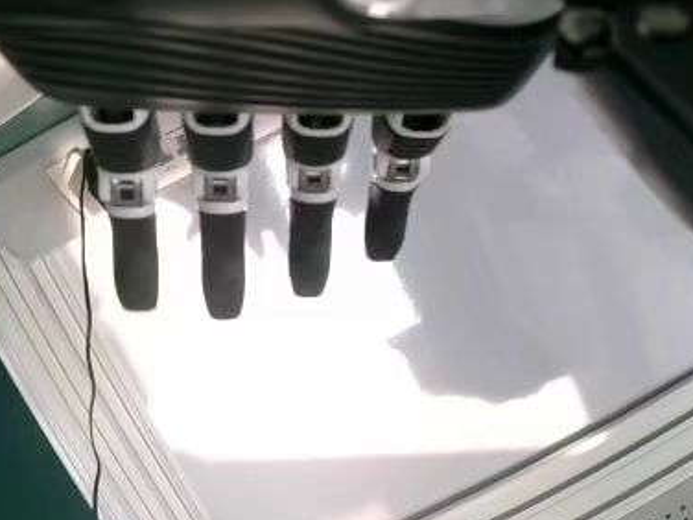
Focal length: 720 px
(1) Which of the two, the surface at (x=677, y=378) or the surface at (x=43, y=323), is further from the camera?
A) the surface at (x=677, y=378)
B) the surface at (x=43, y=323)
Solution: A
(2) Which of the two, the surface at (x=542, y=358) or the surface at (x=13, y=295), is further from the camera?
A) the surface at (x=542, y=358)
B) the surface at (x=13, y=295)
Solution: A
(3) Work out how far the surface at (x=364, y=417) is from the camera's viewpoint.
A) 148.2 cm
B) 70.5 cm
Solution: B
